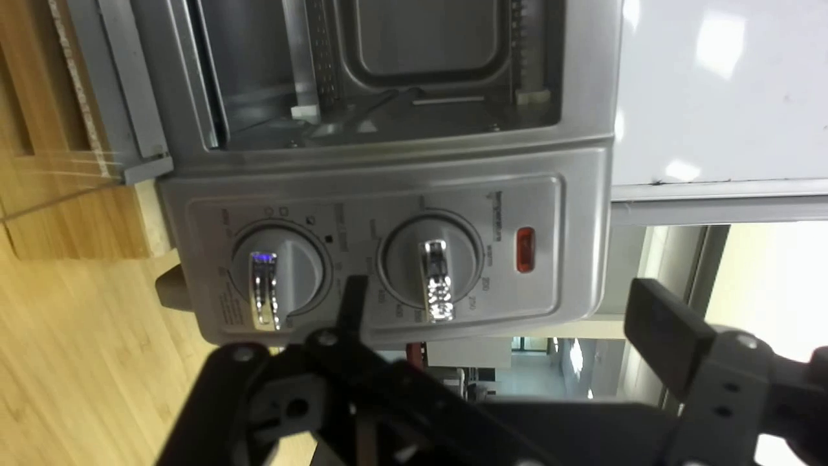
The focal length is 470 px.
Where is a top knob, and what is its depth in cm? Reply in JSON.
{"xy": [435, 272], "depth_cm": 16.7}
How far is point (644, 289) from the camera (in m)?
0.150
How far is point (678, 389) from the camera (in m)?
0.132
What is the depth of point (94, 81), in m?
0.161
